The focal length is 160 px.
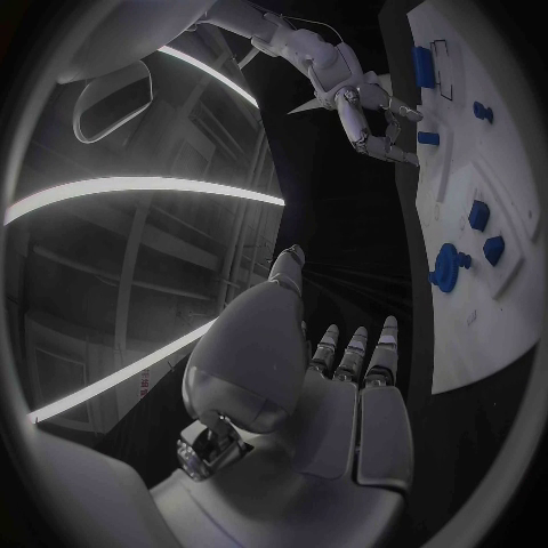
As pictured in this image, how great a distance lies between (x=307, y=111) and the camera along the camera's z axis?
107.0 cm

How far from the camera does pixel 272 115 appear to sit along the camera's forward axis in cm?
126.1

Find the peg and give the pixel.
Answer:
[428,137]

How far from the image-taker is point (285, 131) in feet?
4.275

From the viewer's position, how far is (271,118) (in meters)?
1.285

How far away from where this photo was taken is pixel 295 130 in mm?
1246

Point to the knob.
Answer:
[448,266]

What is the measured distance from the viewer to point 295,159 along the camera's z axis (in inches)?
56.53

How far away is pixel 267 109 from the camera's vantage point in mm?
1237

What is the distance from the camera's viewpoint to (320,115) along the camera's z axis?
104.1cm
